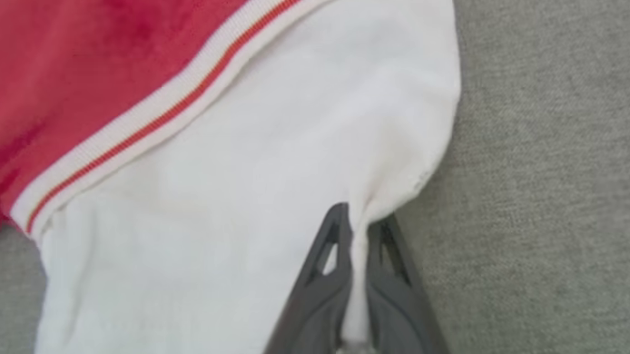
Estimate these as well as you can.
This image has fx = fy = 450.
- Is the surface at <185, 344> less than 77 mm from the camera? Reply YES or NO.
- NO
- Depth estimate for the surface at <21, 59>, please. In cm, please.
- 16.0 cm
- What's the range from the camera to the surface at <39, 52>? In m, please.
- 0.158 m
